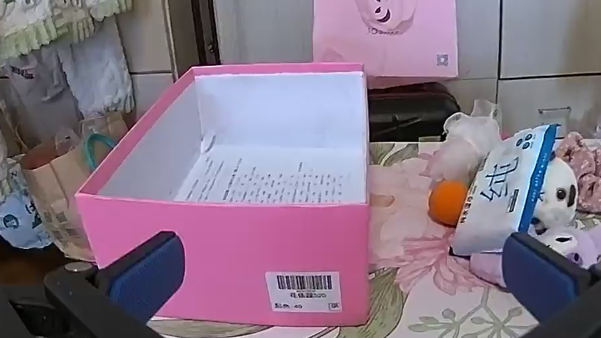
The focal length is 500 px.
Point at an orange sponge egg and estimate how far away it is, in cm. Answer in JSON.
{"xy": [449, 194], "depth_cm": 44.8}
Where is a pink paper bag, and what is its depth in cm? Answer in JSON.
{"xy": [383, 17], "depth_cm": 107.4}
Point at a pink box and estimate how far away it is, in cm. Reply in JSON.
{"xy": [249, 162], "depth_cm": 57.7}
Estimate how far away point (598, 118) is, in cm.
127.9
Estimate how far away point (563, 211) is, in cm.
39.3
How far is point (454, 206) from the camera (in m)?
0.445
